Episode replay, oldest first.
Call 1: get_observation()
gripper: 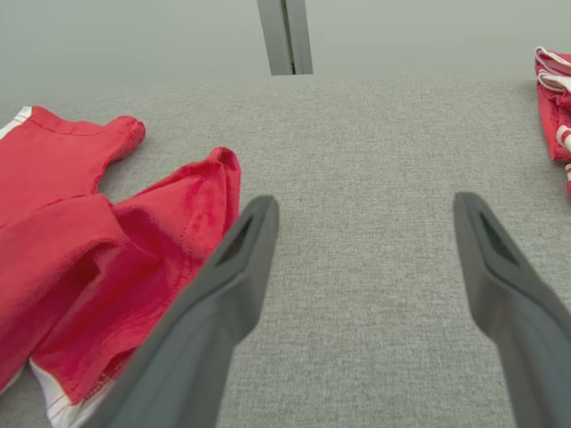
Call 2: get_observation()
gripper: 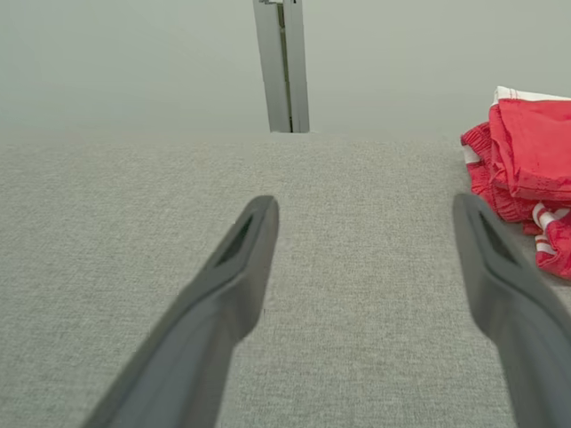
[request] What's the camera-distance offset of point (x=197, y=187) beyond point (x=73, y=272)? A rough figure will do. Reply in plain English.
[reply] Roughly 8 cm farther from the camera.
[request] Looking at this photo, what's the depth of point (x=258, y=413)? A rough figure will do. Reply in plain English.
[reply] It's about 22 cm away.
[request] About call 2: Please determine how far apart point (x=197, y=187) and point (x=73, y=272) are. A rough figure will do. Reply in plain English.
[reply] About 12 cm apart.
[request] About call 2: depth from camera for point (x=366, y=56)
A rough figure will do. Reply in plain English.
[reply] 71 cm or so.
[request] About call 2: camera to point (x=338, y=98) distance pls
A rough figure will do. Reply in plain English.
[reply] 76 cm from the camera.
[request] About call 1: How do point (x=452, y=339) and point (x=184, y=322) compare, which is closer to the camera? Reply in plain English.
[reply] Looks like point (x=184, y=322).
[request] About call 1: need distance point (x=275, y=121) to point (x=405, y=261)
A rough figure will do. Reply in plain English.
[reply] Estimated: 18 cm.
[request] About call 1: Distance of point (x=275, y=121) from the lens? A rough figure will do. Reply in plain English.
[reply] Close to 36 cm.
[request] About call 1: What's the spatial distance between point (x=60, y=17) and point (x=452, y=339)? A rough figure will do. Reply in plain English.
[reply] About 84 cm.
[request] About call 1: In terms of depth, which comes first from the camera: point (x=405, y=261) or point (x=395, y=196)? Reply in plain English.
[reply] The closer one is point (x=405, y=261).
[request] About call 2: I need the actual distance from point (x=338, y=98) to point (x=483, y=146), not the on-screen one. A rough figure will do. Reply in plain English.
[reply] Best guess: 44 cm.
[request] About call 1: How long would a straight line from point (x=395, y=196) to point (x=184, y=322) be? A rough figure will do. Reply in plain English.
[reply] Straight line: 21 cm.
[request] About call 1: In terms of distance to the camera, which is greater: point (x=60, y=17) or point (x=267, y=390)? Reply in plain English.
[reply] I'd go with point (x=60, y=17).
